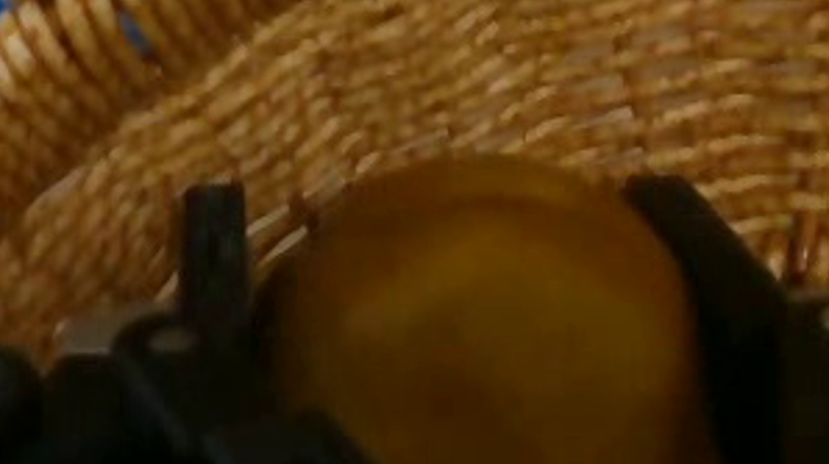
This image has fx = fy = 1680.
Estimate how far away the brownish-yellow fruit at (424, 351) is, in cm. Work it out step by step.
True size: about 4.0 cm
Edges: (271, 362), (692, 332)
Size in the image = sqrt((692 - 271)^2 + (362 - 332)^2) = 422 px
Depth = focal length * true size / size in the image = 1680 * 4.0 / 422 = 15.9 cm
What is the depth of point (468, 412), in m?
0.152
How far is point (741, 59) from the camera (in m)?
0.192
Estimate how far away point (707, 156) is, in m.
0.199
